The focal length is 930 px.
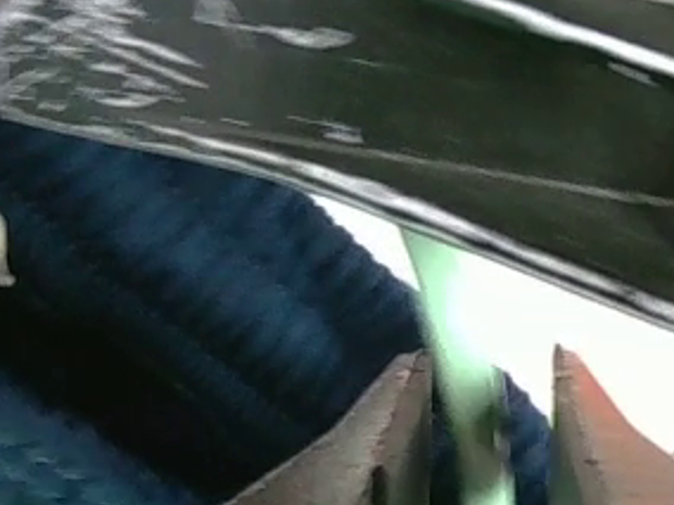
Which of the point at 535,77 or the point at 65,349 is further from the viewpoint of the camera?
the point at 65,349

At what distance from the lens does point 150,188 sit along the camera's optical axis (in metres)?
0.14

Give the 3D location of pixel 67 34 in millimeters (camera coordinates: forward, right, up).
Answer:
(100, -27, 22)

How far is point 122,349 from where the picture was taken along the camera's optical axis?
0.498 ft

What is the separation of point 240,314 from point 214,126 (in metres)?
0.05

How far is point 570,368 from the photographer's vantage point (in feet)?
0.44

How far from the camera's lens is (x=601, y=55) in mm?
83

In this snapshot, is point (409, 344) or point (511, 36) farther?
point (409, 344)

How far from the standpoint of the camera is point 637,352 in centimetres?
54.6

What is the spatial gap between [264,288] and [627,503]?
0.08 m

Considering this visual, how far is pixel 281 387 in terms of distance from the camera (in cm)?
15.2

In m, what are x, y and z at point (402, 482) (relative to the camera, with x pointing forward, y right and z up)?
(0.104, 0.007, -0.026)

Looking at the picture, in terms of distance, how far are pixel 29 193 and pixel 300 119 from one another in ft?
0.20

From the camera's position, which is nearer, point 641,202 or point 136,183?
point 641,202

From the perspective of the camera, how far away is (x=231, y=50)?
0.316 ft

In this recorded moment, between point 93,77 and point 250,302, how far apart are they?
55mm

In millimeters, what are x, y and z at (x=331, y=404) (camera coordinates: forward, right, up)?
(156, -1, -25)

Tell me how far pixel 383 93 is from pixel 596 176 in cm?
2.3

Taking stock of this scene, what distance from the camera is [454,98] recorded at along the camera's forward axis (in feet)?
0.30

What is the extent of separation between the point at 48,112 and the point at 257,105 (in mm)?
23

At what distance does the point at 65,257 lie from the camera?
0.15m
